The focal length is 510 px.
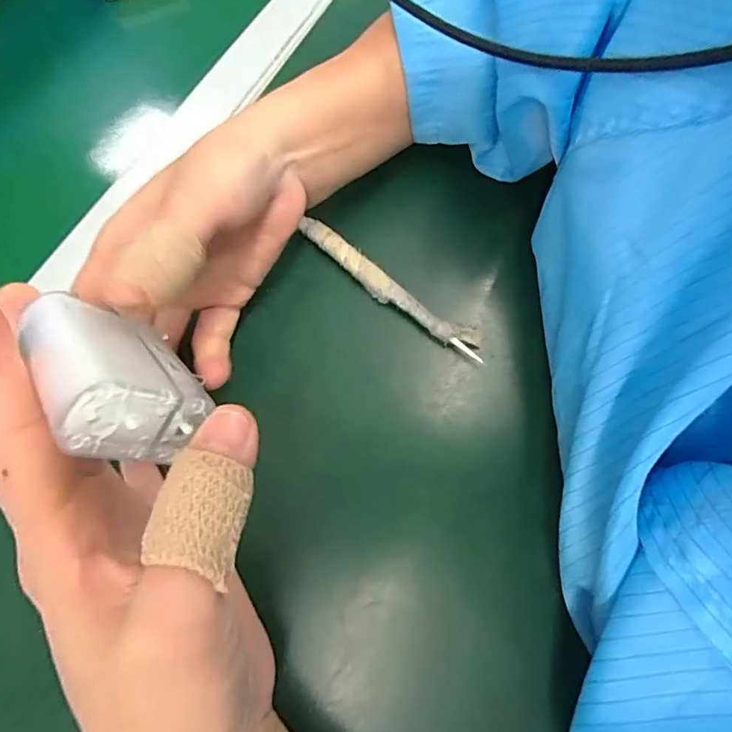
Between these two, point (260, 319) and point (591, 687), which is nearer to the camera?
point (591, 687)

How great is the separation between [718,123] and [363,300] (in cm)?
17.8

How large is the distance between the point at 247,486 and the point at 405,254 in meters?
0.189

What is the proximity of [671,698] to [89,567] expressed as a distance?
0.558 ft

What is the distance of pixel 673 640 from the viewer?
0.520 feet

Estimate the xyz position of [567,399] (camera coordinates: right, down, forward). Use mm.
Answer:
(87, 12, 215)

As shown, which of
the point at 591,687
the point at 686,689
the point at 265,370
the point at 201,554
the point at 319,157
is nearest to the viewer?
the point at 201,554

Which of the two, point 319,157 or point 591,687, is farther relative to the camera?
point 319,157

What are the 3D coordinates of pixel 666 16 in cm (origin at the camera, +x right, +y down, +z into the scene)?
(11.4, -13.3, 16.8)

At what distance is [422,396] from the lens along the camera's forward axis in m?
0.273

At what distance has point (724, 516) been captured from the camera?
14.1 centimetres

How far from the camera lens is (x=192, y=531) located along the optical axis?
13.5 centimetres

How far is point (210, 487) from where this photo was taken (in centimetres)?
13.8

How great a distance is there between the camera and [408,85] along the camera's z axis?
0.807 ft

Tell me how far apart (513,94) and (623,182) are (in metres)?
0.072

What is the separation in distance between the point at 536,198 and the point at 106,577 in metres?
0.265

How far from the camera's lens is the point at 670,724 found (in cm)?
15.9

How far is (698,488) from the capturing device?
0.490ft

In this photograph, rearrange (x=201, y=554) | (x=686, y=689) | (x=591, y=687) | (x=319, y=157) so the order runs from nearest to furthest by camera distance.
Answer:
(x=201, y=554), (x=686, y=689), (x=591, y=687), (x=319, y=157)

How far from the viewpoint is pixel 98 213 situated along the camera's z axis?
0.293 metres

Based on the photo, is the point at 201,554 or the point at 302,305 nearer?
the point at 201,554

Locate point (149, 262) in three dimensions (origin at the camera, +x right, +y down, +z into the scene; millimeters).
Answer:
(-69, -35, 165)

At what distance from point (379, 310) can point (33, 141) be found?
323mm
